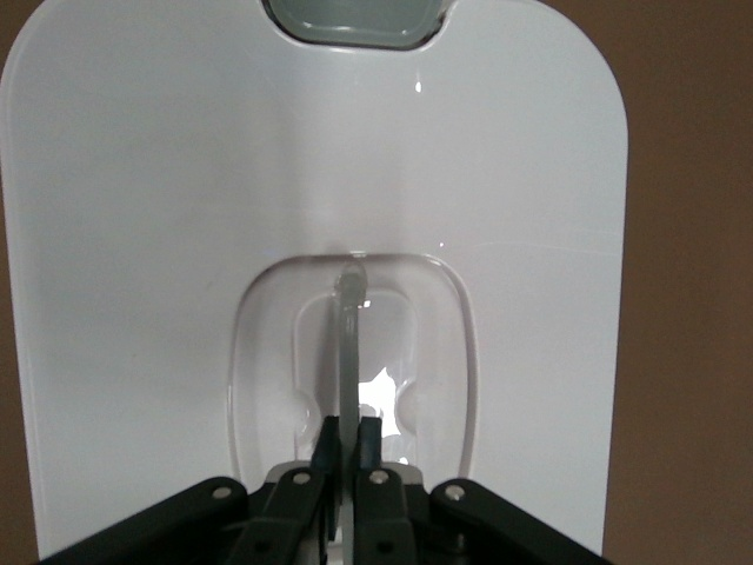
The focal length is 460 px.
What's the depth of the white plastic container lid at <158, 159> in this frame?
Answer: 6.3 inches
